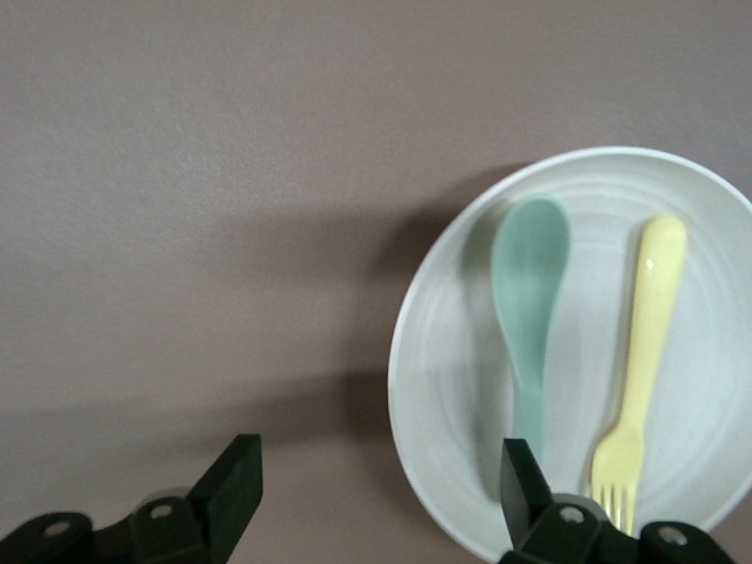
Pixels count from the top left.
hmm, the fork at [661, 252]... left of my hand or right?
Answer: right
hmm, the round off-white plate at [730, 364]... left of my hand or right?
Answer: right
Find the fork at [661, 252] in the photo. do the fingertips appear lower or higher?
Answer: lower
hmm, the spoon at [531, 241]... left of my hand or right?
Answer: right
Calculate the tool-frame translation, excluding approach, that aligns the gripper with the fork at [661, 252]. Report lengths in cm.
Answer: 12.9 cm to the right and 7.2 cm up
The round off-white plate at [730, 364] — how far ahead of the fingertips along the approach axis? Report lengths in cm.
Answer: 9.3 cm
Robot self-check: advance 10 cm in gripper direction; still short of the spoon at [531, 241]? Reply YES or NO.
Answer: NO
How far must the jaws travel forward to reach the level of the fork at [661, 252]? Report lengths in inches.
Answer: 3.1 in
